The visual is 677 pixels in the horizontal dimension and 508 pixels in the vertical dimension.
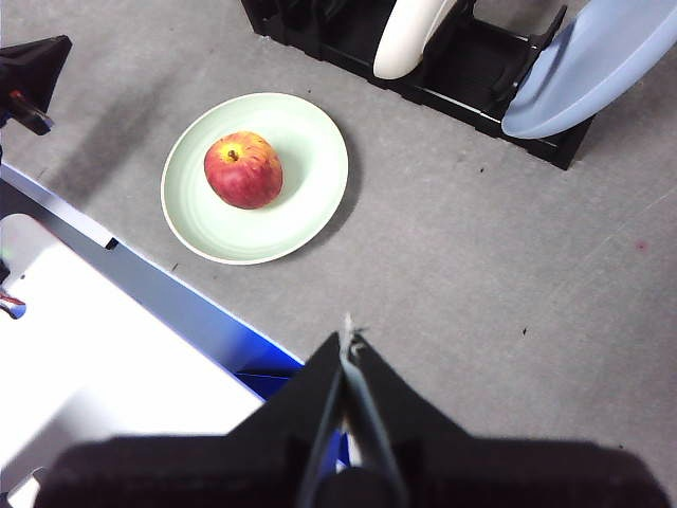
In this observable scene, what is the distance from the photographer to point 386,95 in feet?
1.74

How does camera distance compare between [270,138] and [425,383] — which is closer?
[425,383]

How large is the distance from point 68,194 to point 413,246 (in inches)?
15.48

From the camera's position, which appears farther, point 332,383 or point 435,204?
point 435,204

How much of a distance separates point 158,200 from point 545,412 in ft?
1.43

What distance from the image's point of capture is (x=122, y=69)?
1.966 feet

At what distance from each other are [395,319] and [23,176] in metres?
0.46

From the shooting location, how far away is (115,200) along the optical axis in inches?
20.94

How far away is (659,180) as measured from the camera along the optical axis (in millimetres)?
450

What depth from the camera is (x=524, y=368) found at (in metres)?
0.41

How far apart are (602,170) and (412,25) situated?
0.764 ft

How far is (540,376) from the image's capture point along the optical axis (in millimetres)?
407

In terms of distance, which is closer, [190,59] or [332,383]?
[332,383]

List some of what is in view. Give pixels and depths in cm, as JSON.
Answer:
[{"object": "green plate", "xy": [309, 159], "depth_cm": 51.0}, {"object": "apple", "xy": [242, 169], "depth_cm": 44.3}]

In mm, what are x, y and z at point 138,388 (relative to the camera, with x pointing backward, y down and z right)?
(-453, 129, -197)

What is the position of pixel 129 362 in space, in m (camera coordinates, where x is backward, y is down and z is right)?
(-0.463, 0.106, -0.210)

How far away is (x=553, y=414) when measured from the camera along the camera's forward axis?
0.40 metres

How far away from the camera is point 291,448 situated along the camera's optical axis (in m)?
0.06
